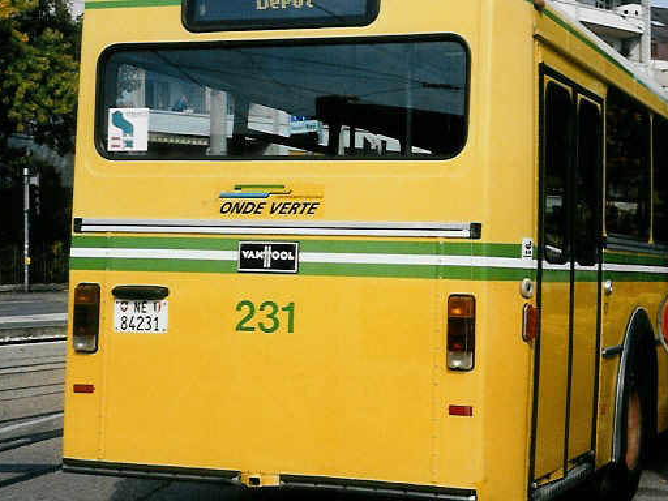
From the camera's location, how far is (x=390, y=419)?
6074 mm

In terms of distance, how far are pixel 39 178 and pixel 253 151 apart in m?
37.2

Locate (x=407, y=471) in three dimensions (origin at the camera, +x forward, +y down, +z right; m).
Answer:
(6.04, 1.11, 0.37)

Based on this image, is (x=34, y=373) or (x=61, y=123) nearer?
(x=34, y=373)

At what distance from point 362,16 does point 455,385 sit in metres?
1.98

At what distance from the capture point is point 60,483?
28.6ft

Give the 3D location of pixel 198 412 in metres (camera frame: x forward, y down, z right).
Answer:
(6.45, 0.86, -0.72)

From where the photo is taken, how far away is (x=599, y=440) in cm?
761

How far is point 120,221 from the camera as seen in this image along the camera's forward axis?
22.0 ft

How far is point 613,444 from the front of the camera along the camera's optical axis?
789cm

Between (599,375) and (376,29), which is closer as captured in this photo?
(376,29)

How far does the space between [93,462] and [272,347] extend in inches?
48.6

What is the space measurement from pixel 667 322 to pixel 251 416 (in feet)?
7.28

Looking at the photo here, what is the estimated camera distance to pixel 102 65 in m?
6.90

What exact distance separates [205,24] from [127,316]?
1.66 m

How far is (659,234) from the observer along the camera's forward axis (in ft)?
31.2

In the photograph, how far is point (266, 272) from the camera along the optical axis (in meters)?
6.36

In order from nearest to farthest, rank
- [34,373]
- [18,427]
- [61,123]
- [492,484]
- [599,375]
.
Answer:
[492,484] → [599,375] → [18,427] → [34,373] → [61,123]

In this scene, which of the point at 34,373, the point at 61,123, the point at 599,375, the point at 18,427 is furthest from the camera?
the point at 61,123

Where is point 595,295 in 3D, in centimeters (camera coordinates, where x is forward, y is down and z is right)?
(748, 28, 165)

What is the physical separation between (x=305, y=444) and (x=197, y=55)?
7.23 feet

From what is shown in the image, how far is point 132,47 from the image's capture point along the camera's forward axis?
6837 mm

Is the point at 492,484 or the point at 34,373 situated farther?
the point at 34,373
